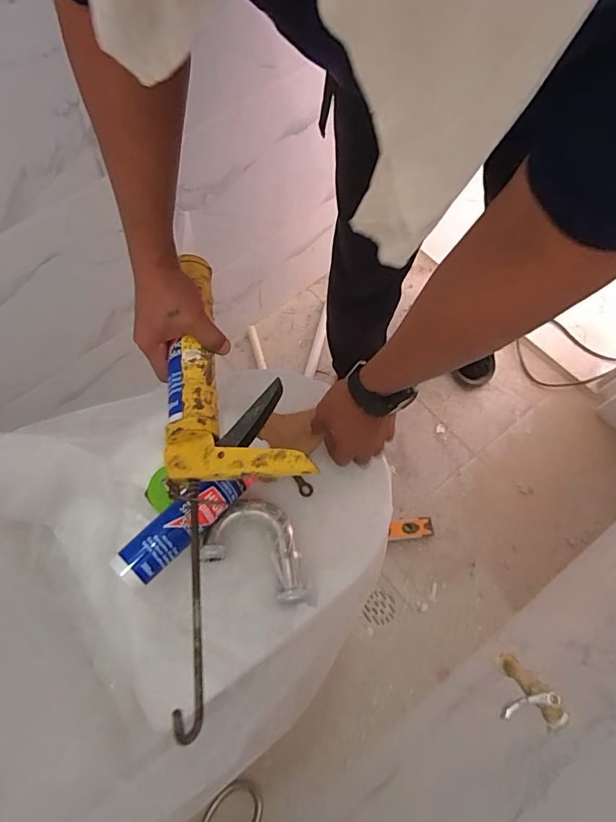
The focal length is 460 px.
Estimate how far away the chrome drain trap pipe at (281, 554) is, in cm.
54.9
